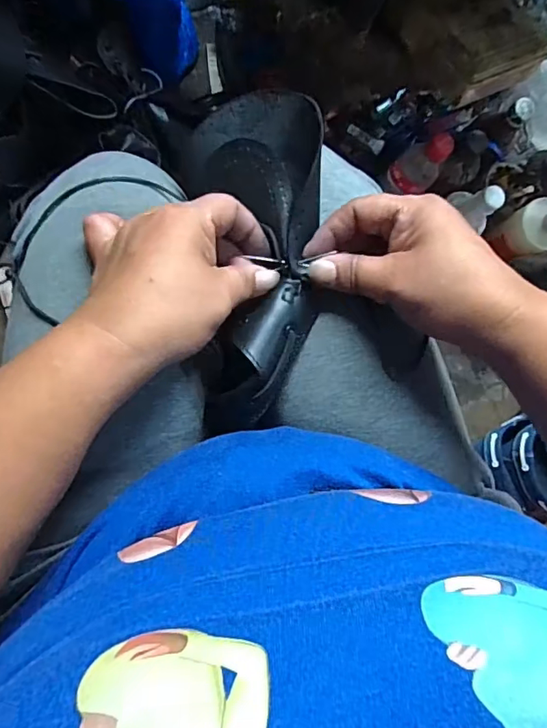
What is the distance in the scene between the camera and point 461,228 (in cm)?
27.5

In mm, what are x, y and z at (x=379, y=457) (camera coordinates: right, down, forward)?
(61, 54, 296)

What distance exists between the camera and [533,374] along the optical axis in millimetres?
261

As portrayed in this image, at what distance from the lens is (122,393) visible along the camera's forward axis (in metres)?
0.239

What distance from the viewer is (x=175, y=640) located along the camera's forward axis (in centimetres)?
15.3

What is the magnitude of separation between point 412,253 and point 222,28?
2.067 feet

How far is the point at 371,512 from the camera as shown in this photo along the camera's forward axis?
21.6 centimetres

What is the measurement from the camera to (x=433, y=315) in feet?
0.908

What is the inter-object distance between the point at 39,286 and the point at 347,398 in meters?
0.202

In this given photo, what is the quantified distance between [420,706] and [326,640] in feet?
0.092

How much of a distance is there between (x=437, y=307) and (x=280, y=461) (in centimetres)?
11.7

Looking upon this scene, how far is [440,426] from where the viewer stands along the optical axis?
0.335 meters

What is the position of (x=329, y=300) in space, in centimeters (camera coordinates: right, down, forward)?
(3.5, -4.0, 32.0)

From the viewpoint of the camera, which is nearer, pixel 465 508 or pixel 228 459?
pixel 465 508

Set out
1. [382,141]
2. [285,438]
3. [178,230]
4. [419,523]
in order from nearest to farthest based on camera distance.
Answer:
[419,523] < [178,230] < [285,438] < [382,141]

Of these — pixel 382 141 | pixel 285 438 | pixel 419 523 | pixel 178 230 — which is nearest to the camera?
pixel 419 523

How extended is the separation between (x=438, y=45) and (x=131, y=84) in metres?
0.330

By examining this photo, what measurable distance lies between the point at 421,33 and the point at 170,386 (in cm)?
42.1

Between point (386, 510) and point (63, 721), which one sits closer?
point (63, 721)

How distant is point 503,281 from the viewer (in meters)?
0.267

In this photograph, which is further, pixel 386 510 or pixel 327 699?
pixel 386 510

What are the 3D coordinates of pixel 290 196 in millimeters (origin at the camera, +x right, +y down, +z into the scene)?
(10, -100, 308)

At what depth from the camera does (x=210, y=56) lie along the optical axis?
770 millimetres
